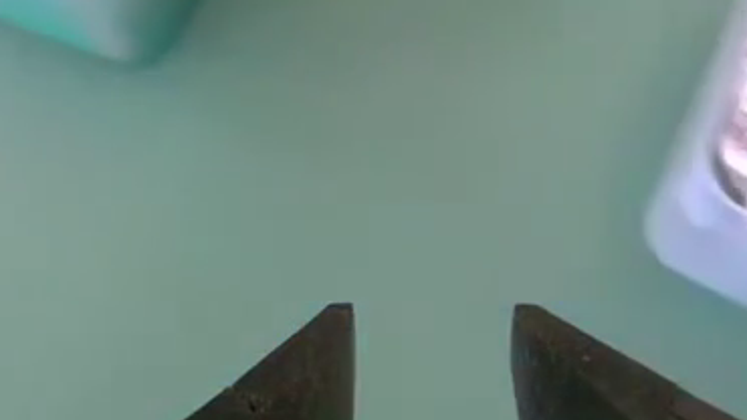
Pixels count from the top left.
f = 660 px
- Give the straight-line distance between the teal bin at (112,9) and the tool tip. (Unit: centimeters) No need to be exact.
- 21 cm
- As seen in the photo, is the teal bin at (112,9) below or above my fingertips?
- above
